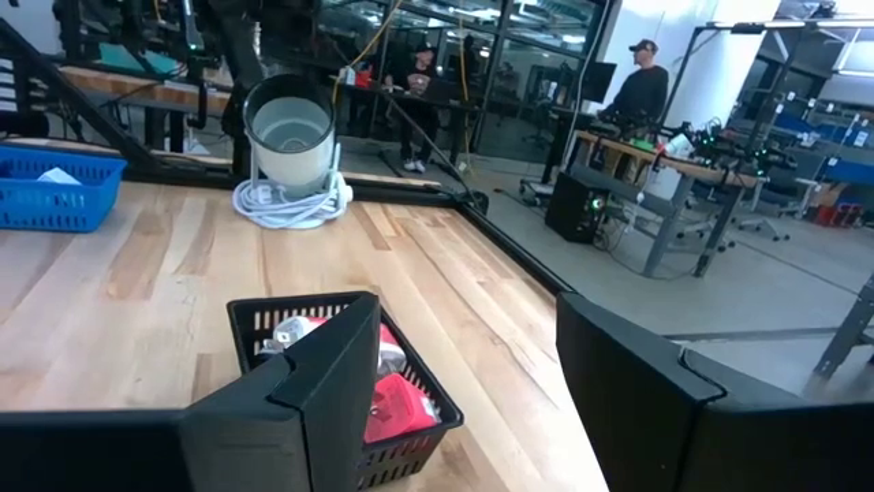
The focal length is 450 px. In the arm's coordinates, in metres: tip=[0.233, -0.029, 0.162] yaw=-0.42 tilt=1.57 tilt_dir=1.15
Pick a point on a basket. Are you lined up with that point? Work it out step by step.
Basket: pixel (418, 444)
Spot straight below the gripper: below the image
Offset right in the image ≈ 0.004 m
Offset up in the image ≈ 0.105 m
Image right, in the arm's axes = (cos(yaw), sin(yaw)) = (cos(-0.42), sin(-0.42)) = (0.913, -0.408)
Image up, in the arm's axes = (-sin(yaw), cos(yaw)) = (0.408, 0.913)
Move = offset right × image right + offset up × image up = 0.004 × (0.913, -0.408) + 0.105 × (0.408, 0.913) = (0.046, 0.094) m
Goal = tip + move = (0.233, -0.029) + (0.046, 0.094) = (0.279, 0.065) m
Distance to move = √(0.046² + 0.094²) = 0.105 m
Lined up (within 0.02 m)? 0.105 ≥ 0.02, so no
